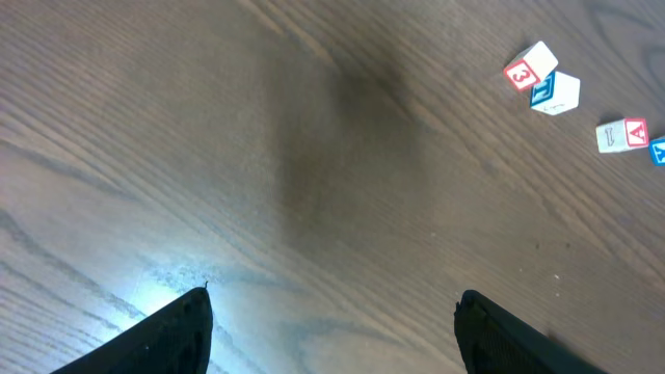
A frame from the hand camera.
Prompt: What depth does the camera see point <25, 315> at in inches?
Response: 9.2 in.

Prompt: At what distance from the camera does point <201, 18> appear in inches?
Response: 11.2 in.

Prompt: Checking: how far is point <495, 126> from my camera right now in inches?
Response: 13.4 in.

